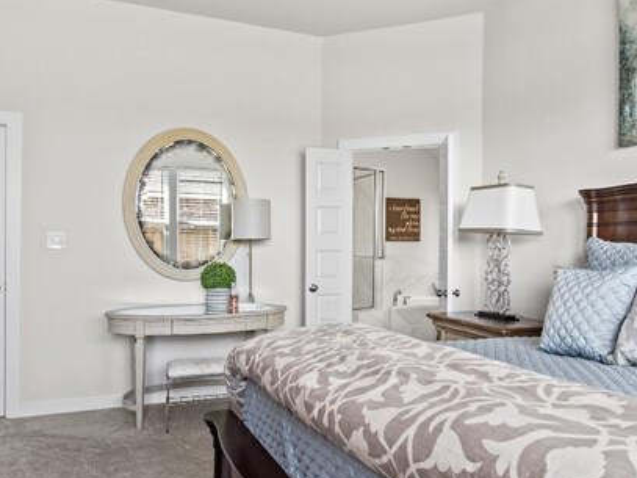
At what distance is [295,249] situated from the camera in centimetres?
436

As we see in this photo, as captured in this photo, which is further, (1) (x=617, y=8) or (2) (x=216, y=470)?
(1) (x=617, y=8)

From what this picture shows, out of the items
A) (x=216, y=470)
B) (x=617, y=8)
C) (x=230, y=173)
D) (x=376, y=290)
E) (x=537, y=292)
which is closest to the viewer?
(x=216, y=470)

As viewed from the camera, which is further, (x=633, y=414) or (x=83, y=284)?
(x=83, y=284)

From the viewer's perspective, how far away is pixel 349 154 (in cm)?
431

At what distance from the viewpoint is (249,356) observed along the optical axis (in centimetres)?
189

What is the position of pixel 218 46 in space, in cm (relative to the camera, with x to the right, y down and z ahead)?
(-78, -149, 419)

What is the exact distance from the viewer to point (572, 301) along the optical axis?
2.11m

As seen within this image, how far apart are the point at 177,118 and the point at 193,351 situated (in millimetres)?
1768

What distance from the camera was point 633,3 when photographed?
2740mm

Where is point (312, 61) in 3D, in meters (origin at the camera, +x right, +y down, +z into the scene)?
(-0.05, -1.46, 4.47)

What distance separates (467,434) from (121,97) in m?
3.70

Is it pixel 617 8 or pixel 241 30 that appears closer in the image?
pixel 617 8

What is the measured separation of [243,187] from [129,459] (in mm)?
2141

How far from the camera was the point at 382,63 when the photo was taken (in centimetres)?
426

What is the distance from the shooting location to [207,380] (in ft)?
13.2

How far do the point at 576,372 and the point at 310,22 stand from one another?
132 inches

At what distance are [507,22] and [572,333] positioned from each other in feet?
8.15

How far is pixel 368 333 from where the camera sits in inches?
73.6

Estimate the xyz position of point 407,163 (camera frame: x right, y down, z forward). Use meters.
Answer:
(1.01, -0.85, 6.12)

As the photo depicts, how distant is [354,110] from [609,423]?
3.72 m

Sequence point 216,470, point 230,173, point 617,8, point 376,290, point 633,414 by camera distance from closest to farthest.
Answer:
point 633,414, point 216,470, point 617,8, point 230,173, point 376,290

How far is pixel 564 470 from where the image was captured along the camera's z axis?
0.73 metres
